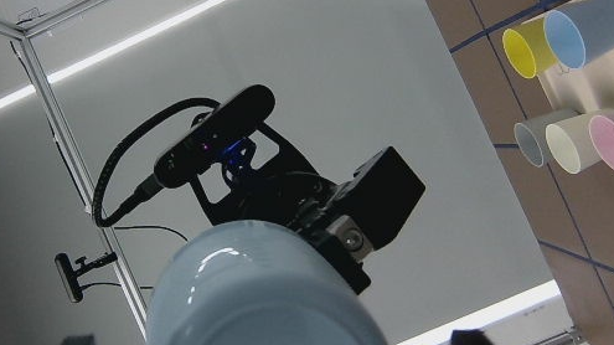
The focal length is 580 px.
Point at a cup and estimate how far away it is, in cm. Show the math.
Pixel: (584, 29)
Endpoints: (579, 2), (595, 58)
Size in pixels = sqrt((595 - 579)^2 + (58 - 2)^2) = 58 px
Physical size ≈ 6.8 cm
Distance = focal length * physical size / size in pixels = 580 * 6.8 / 58 = 68.0 cm
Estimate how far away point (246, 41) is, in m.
2.530
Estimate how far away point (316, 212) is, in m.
0.277
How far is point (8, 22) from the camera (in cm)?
133.5
